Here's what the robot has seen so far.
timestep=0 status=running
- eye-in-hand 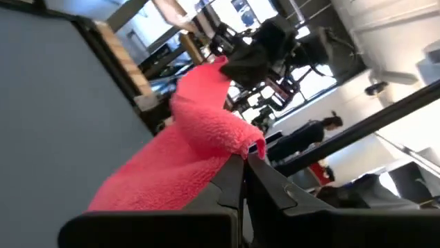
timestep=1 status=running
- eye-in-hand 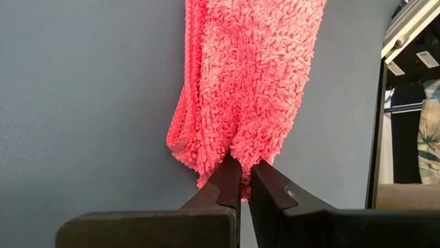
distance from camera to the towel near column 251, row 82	10.6 centimetres.
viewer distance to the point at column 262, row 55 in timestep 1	10.5 centimetres.
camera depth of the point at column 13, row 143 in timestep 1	8.0 centimetres.
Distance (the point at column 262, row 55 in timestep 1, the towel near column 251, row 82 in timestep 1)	1.3 centimetres.
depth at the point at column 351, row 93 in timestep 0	408.5 centimetres.
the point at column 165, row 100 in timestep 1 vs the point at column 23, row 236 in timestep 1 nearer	The point at column 23, row 236 in timestep 1.
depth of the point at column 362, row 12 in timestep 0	374.5 centimetres.
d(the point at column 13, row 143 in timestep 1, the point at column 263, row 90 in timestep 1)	10.0 centimetres.
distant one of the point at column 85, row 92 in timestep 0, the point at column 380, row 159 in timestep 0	The point at column 380, row 159 in timestep 0.
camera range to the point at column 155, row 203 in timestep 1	10.3 centimetres.
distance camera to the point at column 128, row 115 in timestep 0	68.2 centimetres.
